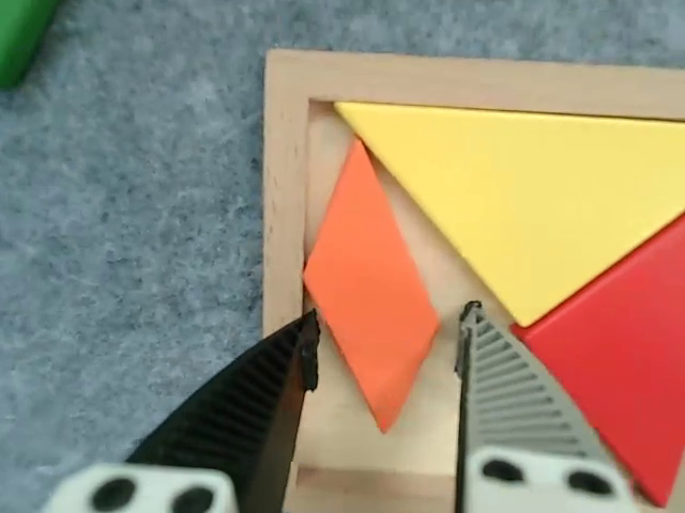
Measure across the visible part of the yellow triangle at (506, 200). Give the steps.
Physical size ~ 4.3 cm
Opposite edges: (501, 302), (512, 112)
Size in pixels = sqrt((512 - 501)**2 + (302 - 112)**2) = 190 px
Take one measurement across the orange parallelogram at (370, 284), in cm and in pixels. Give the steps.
Physical size ~ 2.6 cm
Opposite edges: (316, 307), (414, 266)
Size in pixels = sqrt((414 - 316)**2 + (307 - 266)**2) = 106 px
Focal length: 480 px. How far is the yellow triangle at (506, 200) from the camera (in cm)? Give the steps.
Depth = focal length * physical size / size in pixels = 480 * 4.3 / 190 = 10.9 cm
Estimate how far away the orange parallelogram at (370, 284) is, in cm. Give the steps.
Depth = focal length * physical size / size in pixels = 480 * 2.6 / 106 = 11.8 cm
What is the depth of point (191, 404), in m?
0.09
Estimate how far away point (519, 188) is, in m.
0.11
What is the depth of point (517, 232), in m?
0.11
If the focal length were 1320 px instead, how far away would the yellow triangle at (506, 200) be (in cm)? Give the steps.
Depth = focal length * physical size / size in pixels = 1320 * 4.3 / 190 = 29.9 cm
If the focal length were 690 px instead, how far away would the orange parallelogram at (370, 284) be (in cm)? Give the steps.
Depth = focal length * physical size / size in pixels = 690 * 2.6 / 106 = 16.9 cm
